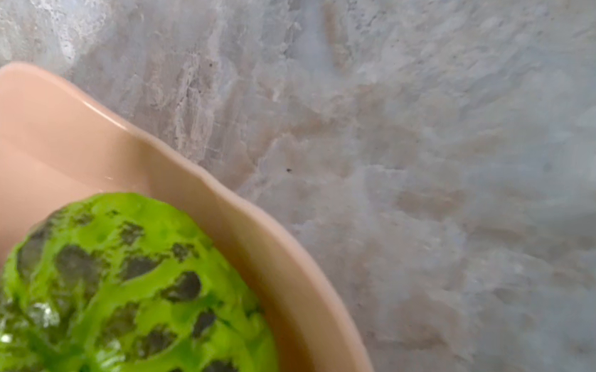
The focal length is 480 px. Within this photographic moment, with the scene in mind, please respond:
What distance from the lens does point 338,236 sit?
0.512ft

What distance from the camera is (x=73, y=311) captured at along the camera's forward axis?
0.089 meters

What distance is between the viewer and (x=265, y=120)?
165mm

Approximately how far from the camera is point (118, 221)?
10.0cm

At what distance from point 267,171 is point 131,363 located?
90mm

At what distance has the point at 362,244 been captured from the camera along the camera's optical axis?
0.153m

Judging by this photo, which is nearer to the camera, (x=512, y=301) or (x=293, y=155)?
(x=512, y=301)

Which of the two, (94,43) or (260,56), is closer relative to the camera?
(260,56)

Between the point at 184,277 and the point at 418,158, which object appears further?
the point at 418,158

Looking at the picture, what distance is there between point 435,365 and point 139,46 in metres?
0.150

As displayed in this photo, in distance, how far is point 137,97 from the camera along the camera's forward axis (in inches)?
7.41

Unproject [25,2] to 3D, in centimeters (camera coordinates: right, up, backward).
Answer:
(-13.3, 8.4, -21.6)

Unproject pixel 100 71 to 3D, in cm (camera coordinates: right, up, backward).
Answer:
(-8.6, 4.7, -19.6)

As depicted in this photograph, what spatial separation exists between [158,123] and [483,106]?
0.113 metres

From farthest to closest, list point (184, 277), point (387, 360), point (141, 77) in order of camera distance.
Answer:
point (141, 77)
point (387, 360)
point (184, 277)

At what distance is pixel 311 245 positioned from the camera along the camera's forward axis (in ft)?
0.525

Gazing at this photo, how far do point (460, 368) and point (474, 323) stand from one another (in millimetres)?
13

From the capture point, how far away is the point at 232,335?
94 mm

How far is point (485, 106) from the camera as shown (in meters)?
0.138

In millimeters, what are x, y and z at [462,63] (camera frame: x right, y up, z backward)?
(41, 30, -140)

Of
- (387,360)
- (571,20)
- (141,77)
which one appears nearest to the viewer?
(571,20)

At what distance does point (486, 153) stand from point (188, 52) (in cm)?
10.5

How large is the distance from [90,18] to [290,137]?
0.108 metres
